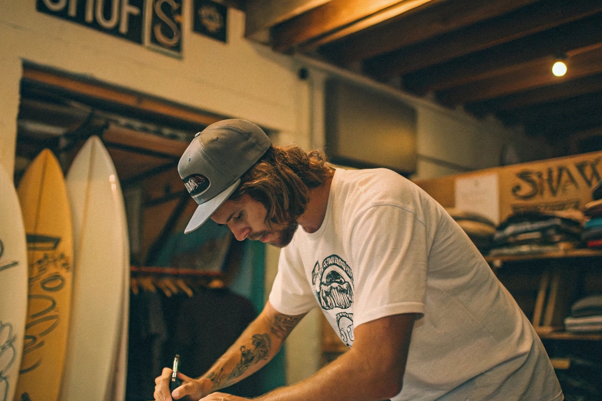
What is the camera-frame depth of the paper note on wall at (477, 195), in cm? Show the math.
Edge pixels: (495, 172), (495, 224)
Actual size parallel to the image plane ≈ 33.5 cm
Size in pixels = 224 - 172 = 52 px
Focal length ≈ 540 px
Distance from the camera = focal length · actual size / size in pixels = 540 · 33.5 / 52 = 347.9 cm
